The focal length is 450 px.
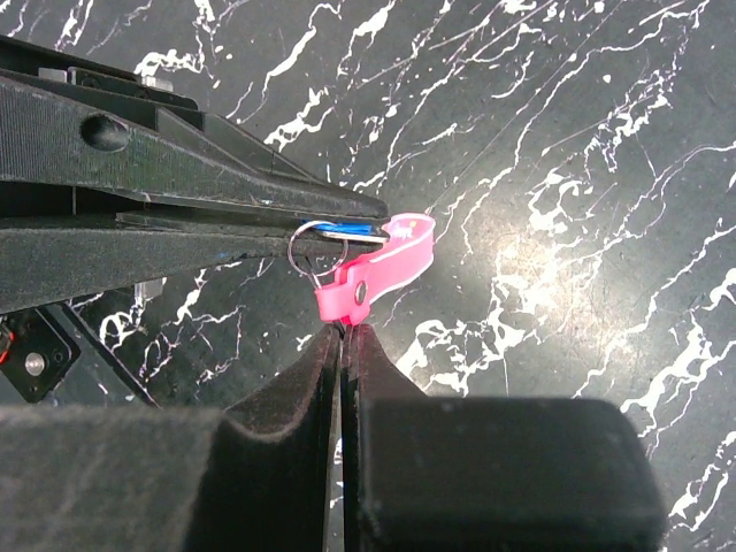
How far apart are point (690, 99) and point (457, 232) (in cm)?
17.1

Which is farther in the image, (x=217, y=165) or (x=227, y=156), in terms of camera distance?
(x=227, y=156)

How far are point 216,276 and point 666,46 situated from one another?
14.07 inches

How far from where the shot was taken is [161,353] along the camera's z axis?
0.376 metres

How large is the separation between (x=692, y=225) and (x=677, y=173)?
3.6 centimetres

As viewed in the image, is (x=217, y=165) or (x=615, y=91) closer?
(x=217, y=165)

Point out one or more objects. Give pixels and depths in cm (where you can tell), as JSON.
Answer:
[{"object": "keyring", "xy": [308, 248]}, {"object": "blue key", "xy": [347, 229], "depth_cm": 13.5}, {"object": "pink key", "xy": [380, 274], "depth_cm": 14.8}]

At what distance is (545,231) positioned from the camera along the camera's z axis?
1.013 ft

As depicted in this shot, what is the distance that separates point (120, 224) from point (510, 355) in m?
0.265

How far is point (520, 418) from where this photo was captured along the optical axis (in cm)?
3.4

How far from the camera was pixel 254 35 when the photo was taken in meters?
0.355

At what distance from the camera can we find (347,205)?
0.134m

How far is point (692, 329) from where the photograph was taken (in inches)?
11.39

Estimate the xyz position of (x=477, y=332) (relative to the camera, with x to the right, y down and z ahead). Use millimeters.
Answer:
(77, 37, 319)

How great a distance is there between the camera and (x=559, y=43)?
30.6cm

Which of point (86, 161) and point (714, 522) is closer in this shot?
point (86, 161)

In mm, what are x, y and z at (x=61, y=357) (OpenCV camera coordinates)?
(-269, 67, 392)

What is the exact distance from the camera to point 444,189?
0.324m
